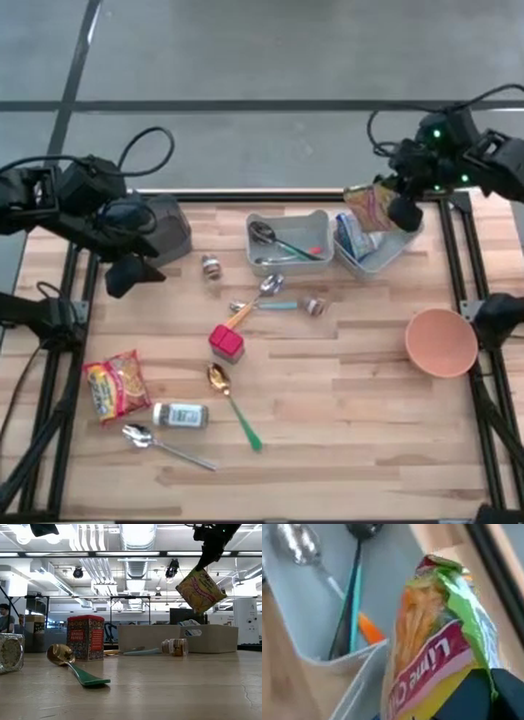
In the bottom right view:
depth to the spot at pixel 355,618 = 38 centimeters
farther item, the spot at pixel 492,586 vs the spot at pixel 475,651 = the spot at pixel 492,586
the spot at pixel 267,633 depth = 40 centimeters
sensor-to-spot at pixel 484,576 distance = 42 centimeters
